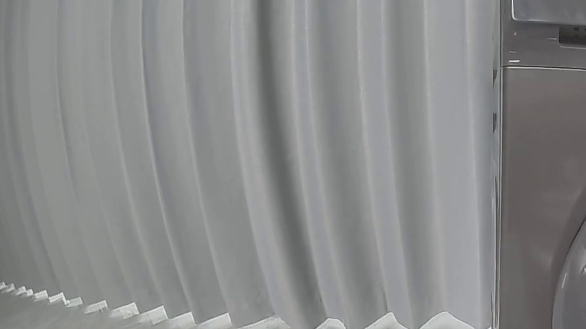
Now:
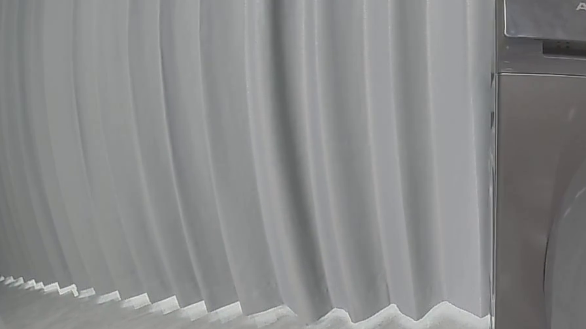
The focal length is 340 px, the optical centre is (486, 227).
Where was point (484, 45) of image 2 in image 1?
[485, 42]
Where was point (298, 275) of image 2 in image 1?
[287, 288]
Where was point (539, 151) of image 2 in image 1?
[552, 163]
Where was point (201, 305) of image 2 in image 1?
[189, 317]
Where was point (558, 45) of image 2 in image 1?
[577, 32]
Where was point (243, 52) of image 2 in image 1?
[228, 50]
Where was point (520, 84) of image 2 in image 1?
[529, 80]
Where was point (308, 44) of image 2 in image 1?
[295, 41]
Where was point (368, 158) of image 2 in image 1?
[360, 163]
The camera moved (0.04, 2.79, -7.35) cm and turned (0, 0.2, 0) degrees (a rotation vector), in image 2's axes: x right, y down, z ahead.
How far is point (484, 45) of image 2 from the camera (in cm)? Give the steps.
Same point in image 1: (485, 42)
Lens distortion: too large to triangulate
Estimated depth ≈ 80.0 cm
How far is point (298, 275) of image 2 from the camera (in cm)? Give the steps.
Same point in image 1: (287, 288)
Lens distortion: too large to triangulate
Estimated depth ≈ 98.8 cm
